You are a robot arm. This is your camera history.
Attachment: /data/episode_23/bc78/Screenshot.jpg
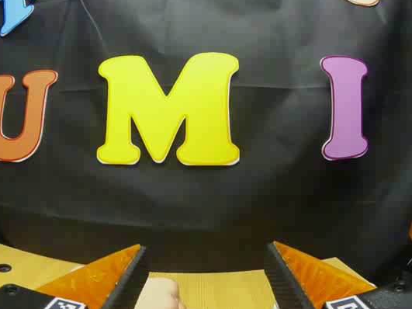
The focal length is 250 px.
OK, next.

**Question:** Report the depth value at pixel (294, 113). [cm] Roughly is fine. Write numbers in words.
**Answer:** Fifty-four centimetres.

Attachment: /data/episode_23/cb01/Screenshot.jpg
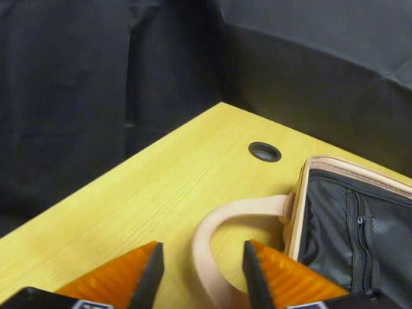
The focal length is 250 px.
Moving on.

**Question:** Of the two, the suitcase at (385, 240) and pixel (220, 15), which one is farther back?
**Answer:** Pixel (220, 15).

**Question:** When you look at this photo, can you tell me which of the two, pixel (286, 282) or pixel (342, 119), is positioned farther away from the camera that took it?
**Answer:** Pixel (342, 119).

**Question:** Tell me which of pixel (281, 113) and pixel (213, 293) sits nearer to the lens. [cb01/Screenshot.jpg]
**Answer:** Pixel (213, 293).

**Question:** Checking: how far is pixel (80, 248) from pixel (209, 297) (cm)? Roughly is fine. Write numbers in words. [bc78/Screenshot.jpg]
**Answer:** Thirty-five centimetres.

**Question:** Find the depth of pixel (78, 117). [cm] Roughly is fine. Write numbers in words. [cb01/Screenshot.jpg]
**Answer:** Forty-four centimetres.

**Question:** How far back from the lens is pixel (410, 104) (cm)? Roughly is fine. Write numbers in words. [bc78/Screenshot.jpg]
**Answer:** Fifty-two centimetres.

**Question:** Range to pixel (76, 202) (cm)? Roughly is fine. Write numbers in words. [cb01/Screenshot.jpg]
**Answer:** Eighteen centimetres.

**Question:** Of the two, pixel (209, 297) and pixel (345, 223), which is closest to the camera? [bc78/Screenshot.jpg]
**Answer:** Pixel (209, 297).

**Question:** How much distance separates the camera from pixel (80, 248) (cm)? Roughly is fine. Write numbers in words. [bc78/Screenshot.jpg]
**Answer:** Fifty-four centimetres.

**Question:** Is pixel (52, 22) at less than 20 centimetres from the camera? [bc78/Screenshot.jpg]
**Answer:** No.

